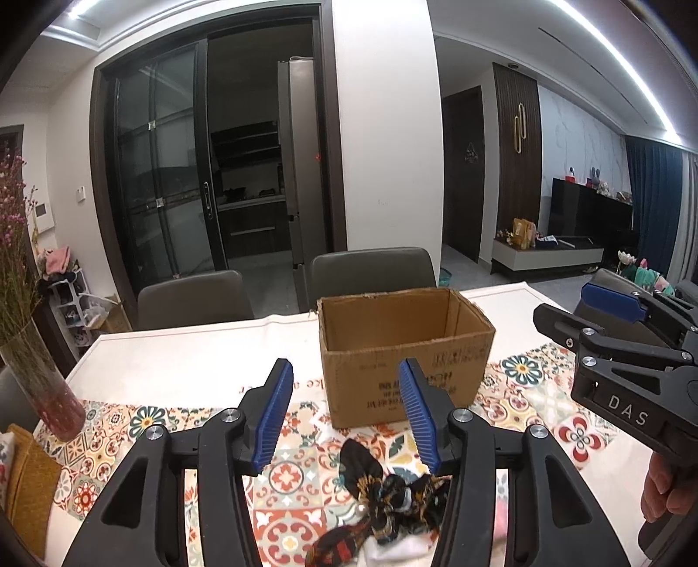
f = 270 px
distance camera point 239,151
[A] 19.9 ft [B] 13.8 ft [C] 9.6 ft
C
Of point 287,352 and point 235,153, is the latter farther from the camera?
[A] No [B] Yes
B
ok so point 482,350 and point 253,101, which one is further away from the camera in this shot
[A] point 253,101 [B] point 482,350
A
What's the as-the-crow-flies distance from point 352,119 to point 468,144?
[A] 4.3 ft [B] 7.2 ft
B
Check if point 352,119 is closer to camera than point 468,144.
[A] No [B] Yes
B
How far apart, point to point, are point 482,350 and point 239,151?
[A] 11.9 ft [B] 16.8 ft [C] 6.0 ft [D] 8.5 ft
A
